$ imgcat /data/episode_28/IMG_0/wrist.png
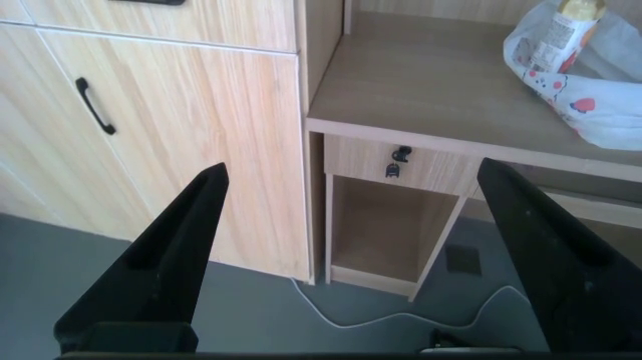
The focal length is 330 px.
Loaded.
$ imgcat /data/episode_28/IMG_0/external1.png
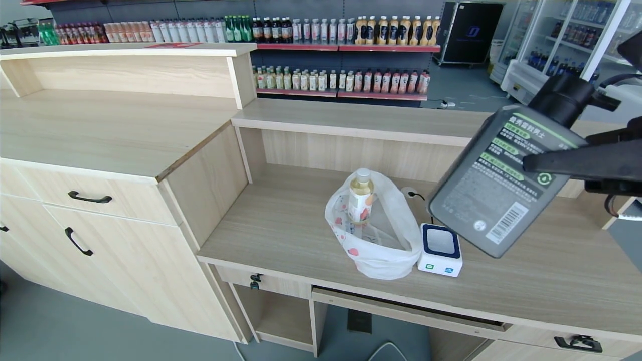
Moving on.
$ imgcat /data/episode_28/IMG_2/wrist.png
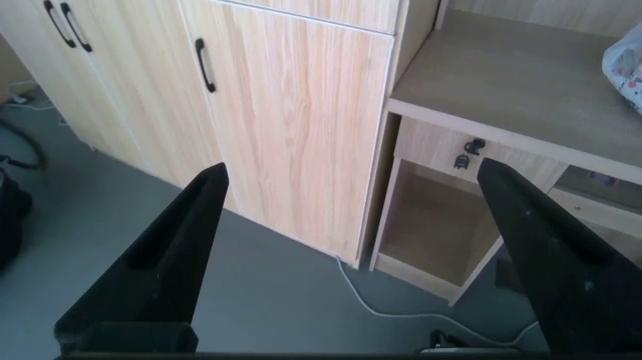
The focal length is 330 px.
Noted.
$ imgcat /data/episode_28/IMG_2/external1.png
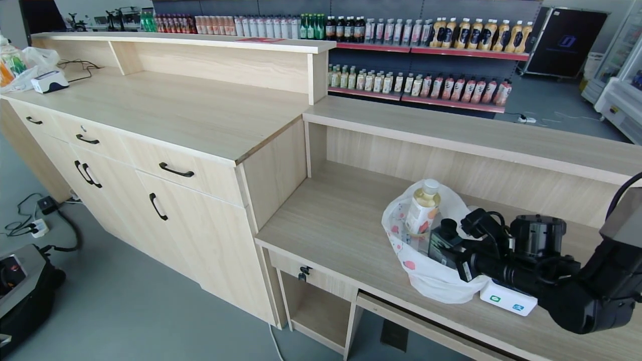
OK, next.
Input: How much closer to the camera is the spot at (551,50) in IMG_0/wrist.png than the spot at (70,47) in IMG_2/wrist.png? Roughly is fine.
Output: 30 centimeters.
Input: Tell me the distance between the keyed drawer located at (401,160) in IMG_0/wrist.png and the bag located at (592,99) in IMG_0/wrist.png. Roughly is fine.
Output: 30 centimeters.
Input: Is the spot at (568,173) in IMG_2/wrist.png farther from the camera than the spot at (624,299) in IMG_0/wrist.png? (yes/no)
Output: Yes.
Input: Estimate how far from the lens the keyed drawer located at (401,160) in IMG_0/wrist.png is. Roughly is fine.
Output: 58 centimeters.
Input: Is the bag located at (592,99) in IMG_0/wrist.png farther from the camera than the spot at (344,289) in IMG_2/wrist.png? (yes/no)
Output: No.
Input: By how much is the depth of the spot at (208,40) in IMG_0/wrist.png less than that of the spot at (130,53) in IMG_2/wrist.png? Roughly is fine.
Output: 32 centimeters.
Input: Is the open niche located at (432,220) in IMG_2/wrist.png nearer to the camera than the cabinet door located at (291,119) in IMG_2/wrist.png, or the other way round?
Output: The cabinet door.
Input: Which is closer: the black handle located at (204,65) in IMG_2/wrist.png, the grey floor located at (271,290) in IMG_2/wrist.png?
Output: The black handle.
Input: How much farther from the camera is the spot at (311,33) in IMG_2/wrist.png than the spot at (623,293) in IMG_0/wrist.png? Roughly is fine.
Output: 50 centimeters.
